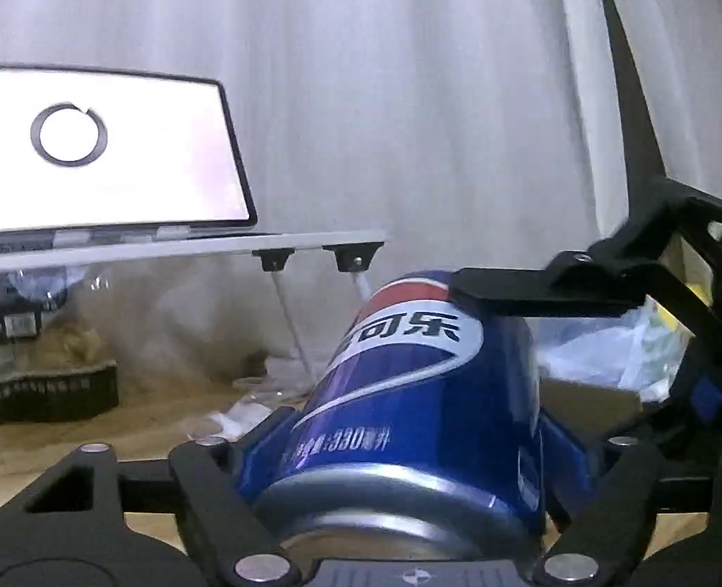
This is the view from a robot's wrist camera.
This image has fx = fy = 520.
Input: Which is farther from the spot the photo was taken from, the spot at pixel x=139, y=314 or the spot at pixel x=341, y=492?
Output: the spot at pixel x=139, y=314
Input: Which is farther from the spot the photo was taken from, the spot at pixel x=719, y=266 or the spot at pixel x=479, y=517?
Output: the spot at pixel x=719, y=266
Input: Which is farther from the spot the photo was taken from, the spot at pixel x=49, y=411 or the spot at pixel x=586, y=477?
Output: the spot at pixel x=49, y=411
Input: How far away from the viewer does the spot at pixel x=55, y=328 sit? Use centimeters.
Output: around 62.8 cm
